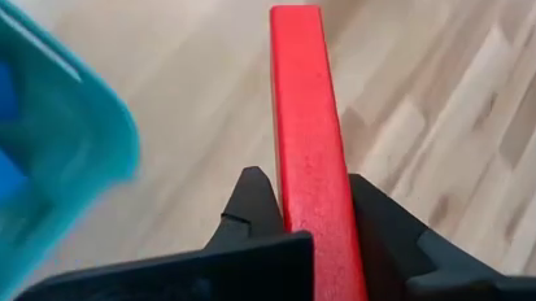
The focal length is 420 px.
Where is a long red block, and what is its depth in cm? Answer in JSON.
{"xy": [301, 95], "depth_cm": 11.0}
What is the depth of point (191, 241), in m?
0.30
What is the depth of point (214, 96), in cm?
30.4
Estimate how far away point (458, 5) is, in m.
0.43
